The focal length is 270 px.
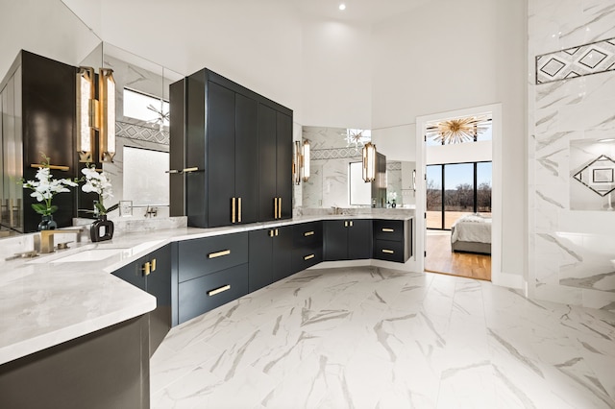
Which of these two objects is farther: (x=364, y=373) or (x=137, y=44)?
(x=137, y=44)

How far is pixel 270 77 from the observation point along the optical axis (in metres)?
4.01

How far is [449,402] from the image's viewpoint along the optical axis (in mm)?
1479

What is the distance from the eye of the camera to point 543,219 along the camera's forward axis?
10.1ft

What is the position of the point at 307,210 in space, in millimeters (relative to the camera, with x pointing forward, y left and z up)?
(4461, -8, -104)

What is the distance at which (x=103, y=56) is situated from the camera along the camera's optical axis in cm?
225

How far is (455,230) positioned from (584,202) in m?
2.77

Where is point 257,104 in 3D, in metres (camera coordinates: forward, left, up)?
(3.13, 0.59, 1.18)

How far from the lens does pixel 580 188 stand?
2.91 m

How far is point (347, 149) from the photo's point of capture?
4496mm

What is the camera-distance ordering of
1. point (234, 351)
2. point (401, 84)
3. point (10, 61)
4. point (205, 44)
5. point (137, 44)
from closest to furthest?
point (10, 61), point (234, 351), point (137, 44), point (205, 44), point (401, 84)

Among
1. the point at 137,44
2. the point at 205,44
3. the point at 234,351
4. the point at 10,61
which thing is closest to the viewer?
the point at 10,61

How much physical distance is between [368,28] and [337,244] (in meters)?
3.69

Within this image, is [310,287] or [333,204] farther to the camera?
[333,204]

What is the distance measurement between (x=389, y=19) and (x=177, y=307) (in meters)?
5.09

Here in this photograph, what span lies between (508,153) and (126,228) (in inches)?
175

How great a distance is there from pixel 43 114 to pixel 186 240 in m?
1.20

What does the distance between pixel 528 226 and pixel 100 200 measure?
4.41m

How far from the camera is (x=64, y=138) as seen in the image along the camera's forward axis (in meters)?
1.83

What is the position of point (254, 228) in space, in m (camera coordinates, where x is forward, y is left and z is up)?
(2.78, 0.55, -0.25)

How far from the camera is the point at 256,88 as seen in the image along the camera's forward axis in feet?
12.4

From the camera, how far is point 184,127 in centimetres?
269
